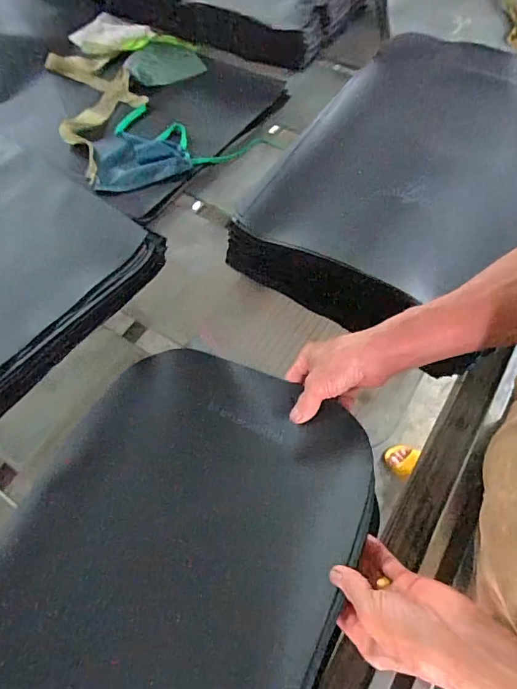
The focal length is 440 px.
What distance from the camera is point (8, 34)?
0.847m

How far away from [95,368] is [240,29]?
2.184 feet

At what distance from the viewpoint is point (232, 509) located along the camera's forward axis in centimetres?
45.4

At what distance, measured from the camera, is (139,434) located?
501mm

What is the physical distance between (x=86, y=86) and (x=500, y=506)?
3.088ft

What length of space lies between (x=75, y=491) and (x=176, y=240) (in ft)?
1.161

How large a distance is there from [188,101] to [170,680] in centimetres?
86.1

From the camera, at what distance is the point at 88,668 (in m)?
0.389

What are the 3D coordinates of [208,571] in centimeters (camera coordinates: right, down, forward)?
(-4.8, 22.0, 42.8)

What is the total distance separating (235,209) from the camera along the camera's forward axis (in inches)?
26.62

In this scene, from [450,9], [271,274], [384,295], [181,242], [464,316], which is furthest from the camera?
[450,9]

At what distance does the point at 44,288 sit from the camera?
584 mm

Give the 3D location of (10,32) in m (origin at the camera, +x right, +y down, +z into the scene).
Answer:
(-0.480, -0.605, 0.853)

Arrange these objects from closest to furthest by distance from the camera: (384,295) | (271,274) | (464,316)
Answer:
(464,316), (384,295), (271,274)

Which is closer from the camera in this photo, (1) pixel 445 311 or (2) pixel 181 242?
(1) pixel 445 311

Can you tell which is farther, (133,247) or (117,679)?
(133,247)

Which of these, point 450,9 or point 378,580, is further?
point 450,9

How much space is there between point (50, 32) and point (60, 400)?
81.9cm

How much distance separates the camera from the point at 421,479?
1.533 ft

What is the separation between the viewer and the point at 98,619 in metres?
0.410

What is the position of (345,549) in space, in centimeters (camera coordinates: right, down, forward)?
(7.9, 18.5, 39.8)

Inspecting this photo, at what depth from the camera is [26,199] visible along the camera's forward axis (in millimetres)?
622

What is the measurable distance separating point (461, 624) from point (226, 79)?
859 millimetres
